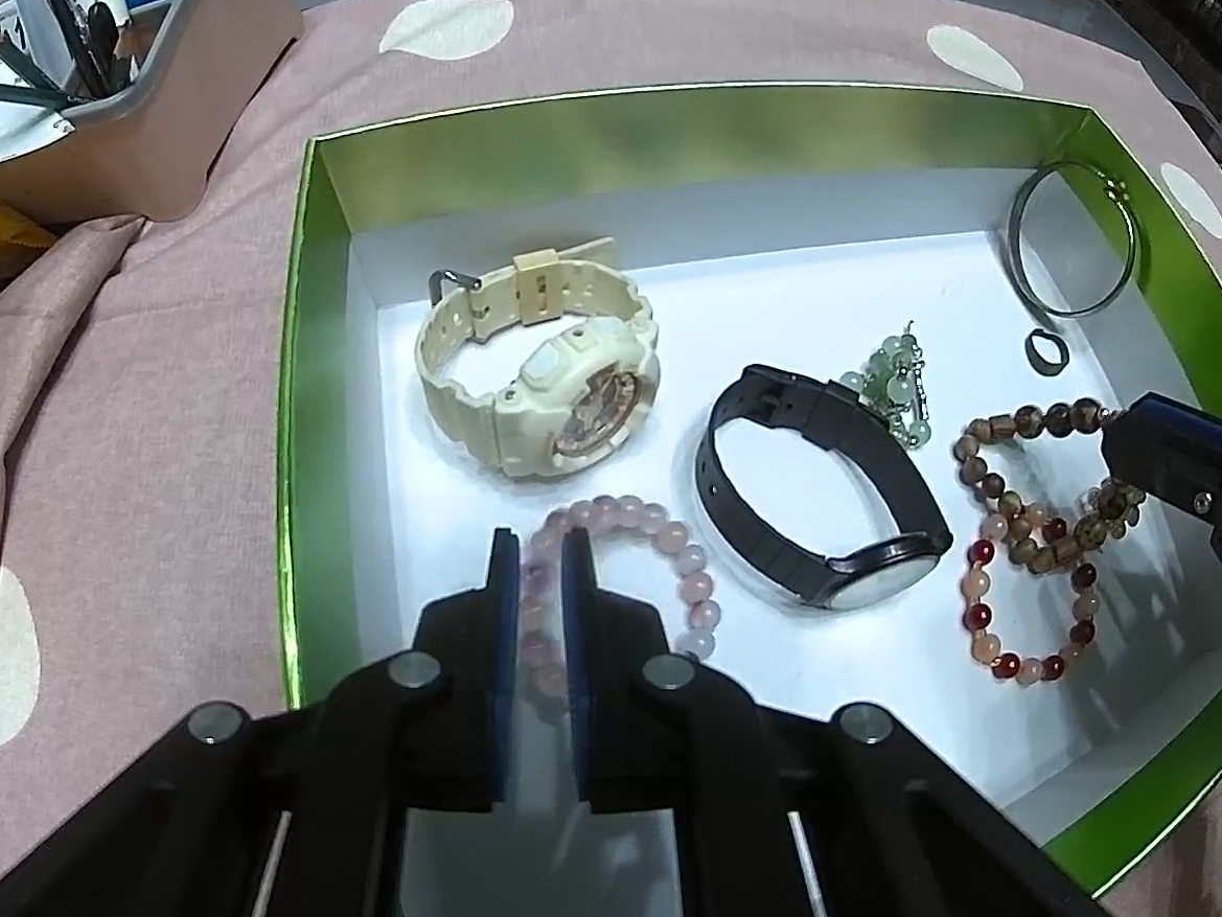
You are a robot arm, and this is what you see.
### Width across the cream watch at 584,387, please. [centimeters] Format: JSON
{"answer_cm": 5.8}

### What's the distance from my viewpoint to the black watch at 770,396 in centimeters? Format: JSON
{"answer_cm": 17.1}

